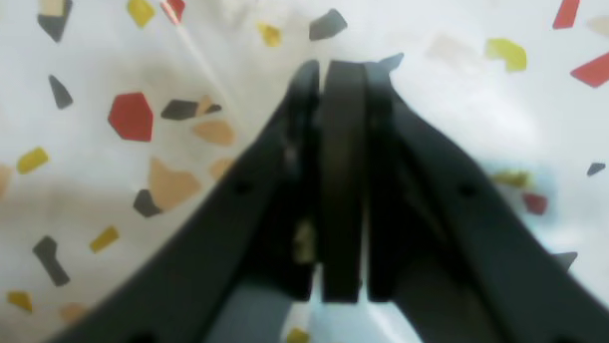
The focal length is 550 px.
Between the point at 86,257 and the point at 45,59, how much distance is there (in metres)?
0.06

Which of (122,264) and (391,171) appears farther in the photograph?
(122,264)

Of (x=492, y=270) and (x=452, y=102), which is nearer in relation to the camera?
(x=492, y=270)

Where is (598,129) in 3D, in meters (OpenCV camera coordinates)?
(0.083, -0.012, 0.148)

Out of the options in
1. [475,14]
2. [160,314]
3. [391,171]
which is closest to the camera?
[160,314]

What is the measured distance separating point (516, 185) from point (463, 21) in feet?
0.16

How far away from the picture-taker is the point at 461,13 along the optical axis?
5.73 inches

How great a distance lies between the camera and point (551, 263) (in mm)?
69

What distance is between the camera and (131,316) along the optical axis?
0.213 ft

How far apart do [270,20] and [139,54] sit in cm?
3.8

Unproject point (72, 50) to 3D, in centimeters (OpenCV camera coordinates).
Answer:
(-6.3, -3.4, 15.5)

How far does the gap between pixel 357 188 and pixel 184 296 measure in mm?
35

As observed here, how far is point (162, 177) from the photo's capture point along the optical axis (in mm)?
160

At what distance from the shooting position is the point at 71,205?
0.16 meters

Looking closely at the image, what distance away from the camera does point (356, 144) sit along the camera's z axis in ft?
0.30

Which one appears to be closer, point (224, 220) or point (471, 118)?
point (224, 220)

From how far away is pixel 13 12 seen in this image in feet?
0.51

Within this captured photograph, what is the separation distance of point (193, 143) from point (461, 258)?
10.3 cm

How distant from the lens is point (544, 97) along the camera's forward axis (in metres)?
0.15

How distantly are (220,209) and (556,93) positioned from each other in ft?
0.36

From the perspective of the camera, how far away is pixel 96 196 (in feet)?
0.53

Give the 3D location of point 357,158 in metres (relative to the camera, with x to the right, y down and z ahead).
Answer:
(0.009, -0.002, 0.091)

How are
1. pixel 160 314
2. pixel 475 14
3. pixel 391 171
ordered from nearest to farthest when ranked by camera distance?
pixel 160 314 < pixel 391 171 < pixel 475 14
